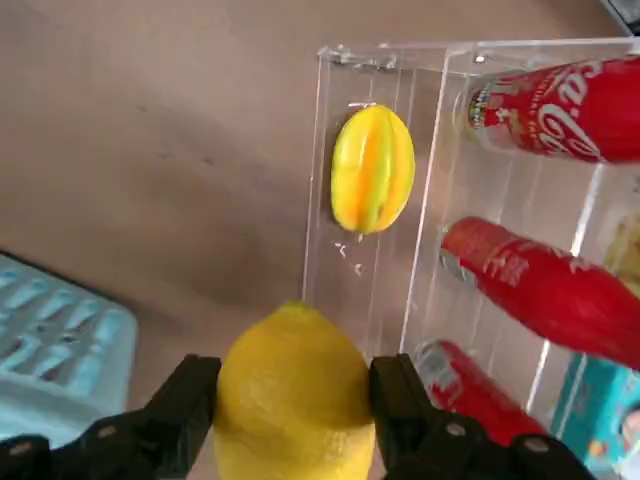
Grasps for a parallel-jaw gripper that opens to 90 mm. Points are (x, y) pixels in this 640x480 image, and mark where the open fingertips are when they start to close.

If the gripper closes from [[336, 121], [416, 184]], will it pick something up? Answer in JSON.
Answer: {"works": true}

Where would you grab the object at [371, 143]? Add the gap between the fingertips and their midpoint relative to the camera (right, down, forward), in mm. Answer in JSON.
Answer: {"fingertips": [[318, 171], [420, 169]], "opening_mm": 90, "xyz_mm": [40, -61, 322]}

